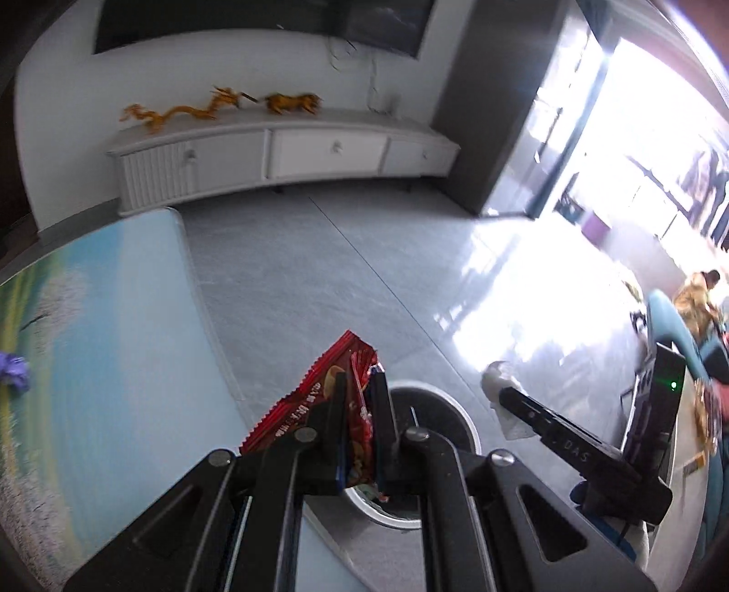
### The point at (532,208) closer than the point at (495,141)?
no

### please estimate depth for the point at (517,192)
approximately 1.66 m

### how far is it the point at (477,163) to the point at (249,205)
approximately 1.34 m

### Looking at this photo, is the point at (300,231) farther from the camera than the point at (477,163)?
no

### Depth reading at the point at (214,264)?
approximately 0.87 m

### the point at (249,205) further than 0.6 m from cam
yes

